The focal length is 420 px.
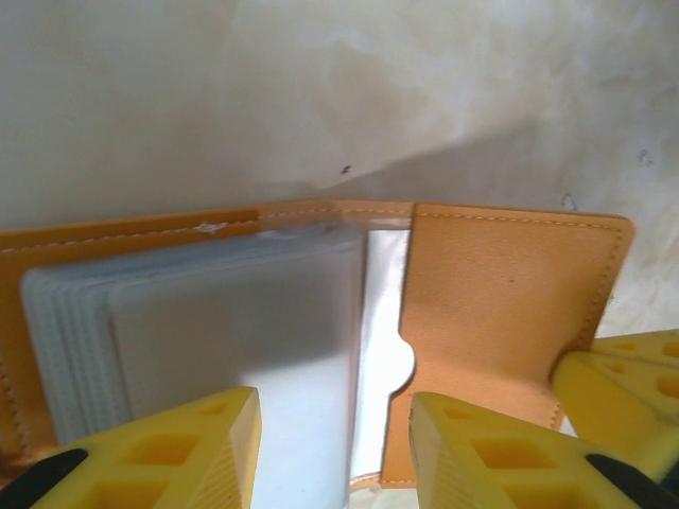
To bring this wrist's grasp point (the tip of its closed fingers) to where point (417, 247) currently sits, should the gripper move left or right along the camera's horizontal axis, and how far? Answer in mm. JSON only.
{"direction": "right", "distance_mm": 22}

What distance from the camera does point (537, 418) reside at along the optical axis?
139 mm

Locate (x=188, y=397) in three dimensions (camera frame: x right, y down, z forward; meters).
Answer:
(-0.032, 0.031, 0.092)

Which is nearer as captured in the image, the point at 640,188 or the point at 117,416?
the point at 117,416

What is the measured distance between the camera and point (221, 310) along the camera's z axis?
89mm

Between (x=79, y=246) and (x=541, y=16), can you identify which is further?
(x=541, y=16)

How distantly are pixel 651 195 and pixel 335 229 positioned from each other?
0.586 ft

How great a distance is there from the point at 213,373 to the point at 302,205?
46mm

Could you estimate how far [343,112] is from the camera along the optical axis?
0.344 feet

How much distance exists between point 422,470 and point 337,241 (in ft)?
0.171

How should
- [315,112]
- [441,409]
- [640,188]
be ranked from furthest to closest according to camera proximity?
[640,188] → [315,112] → [441,409]

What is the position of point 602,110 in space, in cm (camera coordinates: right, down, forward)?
(10.2, -5.6, 15.7)

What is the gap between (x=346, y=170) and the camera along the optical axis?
0.111m

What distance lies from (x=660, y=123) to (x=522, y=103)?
9.3 cm

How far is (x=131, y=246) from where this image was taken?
8.9 cm

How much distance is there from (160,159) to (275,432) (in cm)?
7.1

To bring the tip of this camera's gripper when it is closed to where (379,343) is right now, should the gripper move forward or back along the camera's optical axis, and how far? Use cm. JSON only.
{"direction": "forward", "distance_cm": 2.9}

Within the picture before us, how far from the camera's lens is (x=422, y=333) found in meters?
0.125

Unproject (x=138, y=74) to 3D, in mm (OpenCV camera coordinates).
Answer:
(-38, -36, 81)

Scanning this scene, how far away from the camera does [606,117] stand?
0.522ft

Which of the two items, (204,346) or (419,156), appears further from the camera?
(419,156)

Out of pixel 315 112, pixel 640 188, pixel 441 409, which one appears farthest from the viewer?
pixel 640 188

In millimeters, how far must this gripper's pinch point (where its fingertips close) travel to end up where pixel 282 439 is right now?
24

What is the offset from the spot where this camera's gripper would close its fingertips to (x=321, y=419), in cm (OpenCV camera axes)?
(-0.4, 0.9, 1.9)

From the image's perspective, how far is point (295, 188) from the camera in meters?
0.105

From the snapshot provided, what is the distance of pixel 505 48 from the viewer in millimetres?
124

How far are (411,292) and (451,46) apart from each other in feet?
0.227
